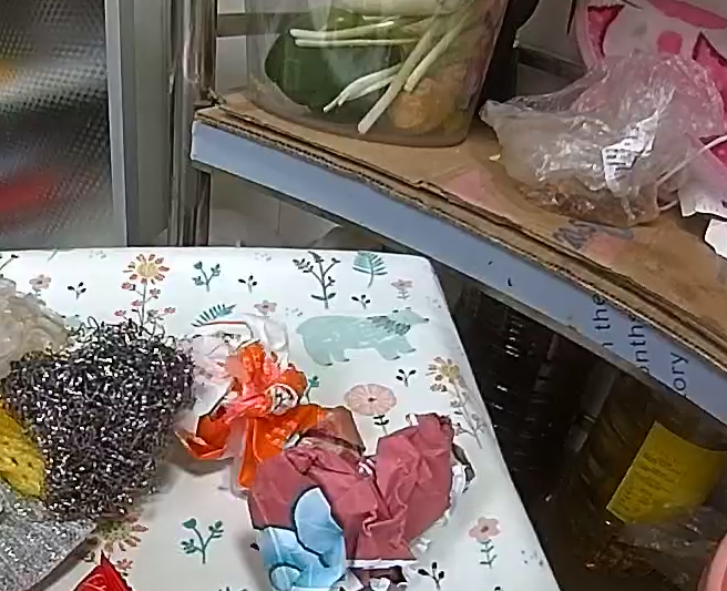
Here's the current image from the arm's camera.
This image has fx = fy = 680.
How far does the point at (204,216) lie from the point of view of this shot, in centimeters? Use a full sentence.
Measured from the camera, the point at (204,216) is 60.0 cm away.
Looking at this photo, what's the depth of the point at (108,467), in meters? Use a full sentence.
The point at (108,467) lies at roughly 0.196 m from the camera.
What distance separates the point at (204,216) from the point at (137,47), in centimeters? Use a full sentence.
A straight line from the point at (204,216) to the point at (137,47) would be 17.1 cm long.
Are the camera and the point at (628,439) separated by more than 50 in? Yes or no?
No.
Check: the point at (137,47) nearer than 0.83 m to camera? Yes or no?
Yes.
